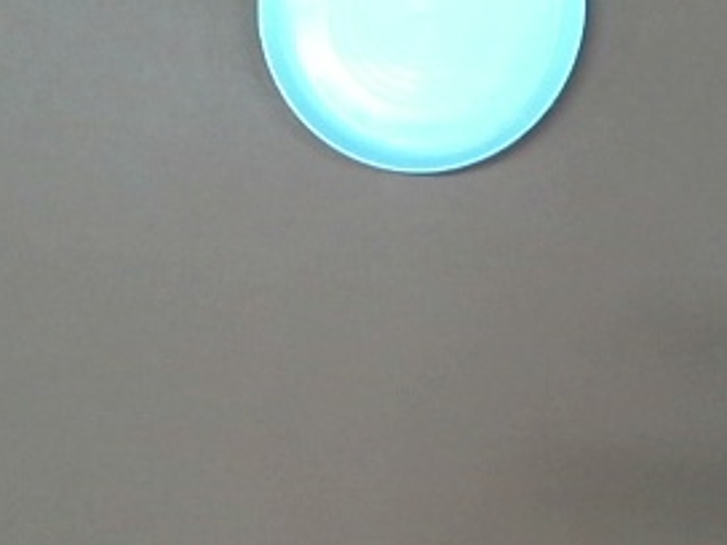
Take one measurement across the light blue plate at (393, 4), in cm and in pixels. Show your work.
Real span ≈ 18.4 cm
Edges: (260, 4), (584, 4)
Span in pixels = 584 - 260 = 324 px
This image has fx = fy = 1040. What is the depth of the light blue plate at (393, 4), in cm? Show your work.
Depth = focal length * real span / span in pixels = 1040 * 18.4 / 324 = 59.1 cm
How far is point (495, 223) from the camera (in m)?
0.613
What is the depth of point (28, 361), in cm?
64.9
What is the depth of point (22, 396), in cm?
65.3
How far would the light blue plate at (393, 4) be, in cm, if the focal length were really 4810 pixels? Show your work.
Depth = focal length * real span / span in pixels = 4810 * 18.4 / 324 = 273.2 cm
